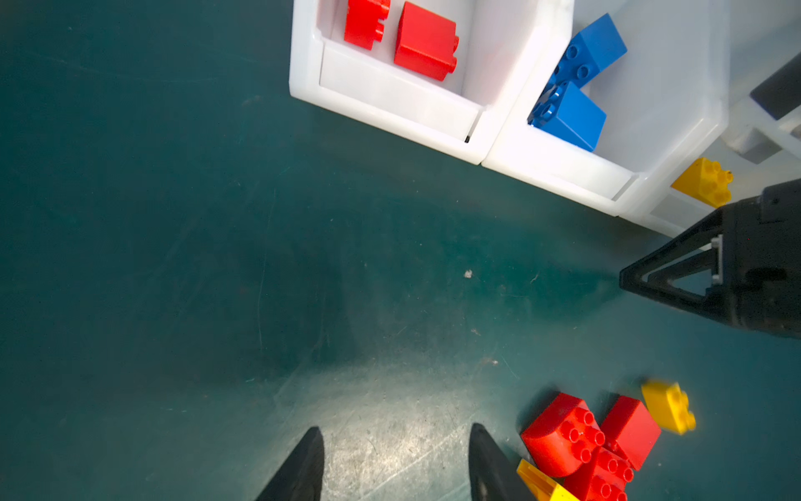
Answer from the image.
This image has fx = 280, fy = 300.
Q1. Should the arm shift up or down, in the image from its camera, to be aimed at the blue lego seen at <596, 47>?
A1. up

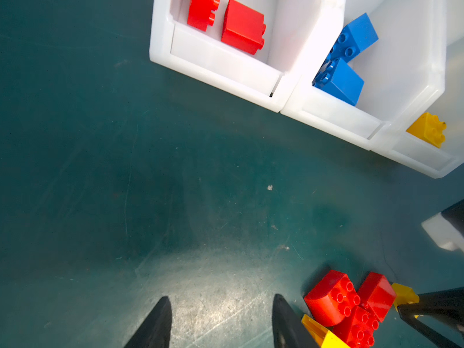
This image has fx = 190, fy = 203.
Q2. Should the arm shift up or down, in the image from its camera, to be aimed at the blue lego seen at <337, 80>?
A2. up

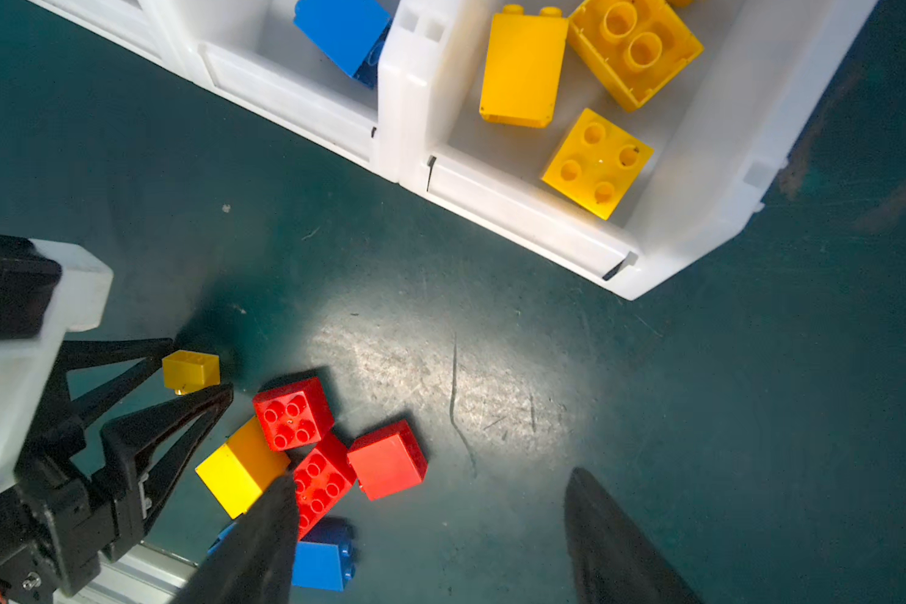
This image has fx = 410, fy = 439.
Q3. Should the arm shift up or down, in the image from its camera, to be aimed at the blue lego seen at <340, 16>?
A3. up

